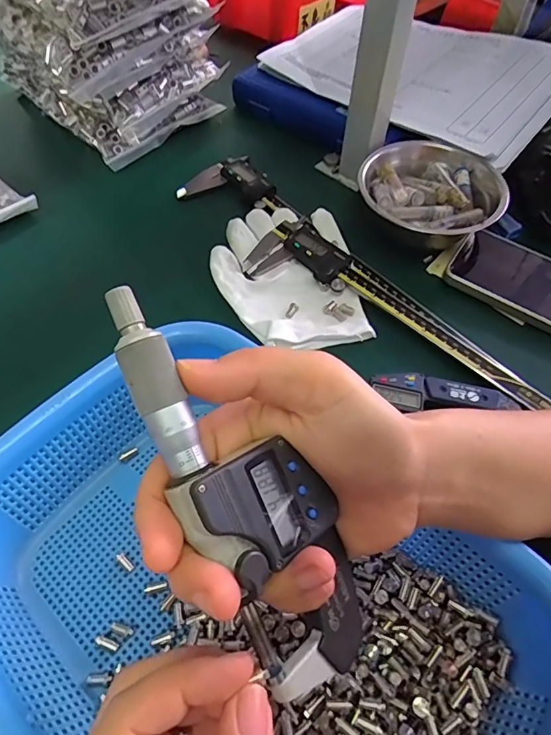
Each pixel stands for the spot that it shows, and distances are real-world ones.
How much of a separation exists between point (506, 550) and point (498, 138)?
38.5 centimetres

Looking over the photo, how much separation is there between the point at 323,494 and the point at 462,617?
142 mm

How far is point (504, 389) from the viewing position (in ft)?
1.133

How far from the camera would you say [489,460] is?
0.638 feet

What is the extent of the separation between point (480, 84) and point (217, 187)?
1.005ft

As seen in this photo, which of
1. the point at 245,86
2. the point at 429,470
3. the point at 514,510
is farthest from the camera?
the point at 245,86

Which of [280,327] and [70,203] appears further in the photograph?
[70,203]

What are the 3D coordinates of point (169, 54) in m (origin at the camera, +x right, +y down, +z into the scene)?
(-0.107, -0.315, 0.474)

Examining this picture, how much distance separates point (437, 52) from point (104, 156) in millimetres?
395

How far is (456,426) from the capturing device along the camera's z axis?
0.632 feet

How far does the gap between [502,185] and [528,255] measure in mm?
67

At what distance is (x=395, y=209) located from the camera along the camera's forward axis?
40.8cm

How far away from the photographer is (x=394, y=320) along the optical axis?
1.243 ft

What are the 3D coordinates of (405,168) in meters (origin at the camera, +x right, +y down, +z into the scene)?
(0.128, -0.196, 0.462)

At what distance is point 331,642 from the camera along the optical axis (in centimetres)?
17.3

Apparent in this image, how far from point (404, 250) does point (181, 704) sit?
390 mm

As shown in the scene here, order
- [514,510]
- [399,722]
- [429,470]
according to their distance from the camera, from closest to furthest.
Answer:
[429,470] < [514,510] < [399,722]

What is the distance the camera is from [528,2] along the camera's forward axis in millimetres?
548

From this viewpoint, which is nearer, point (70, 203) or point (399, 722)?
point (399, 722)

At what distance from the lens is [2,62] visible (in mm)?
528

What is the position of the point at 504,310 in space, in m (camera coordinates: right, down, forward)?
(0.194, -0.048, 0.398)

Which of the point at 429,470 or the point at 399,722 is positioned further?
the point at 399,722

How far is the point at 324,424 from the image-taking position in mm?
164
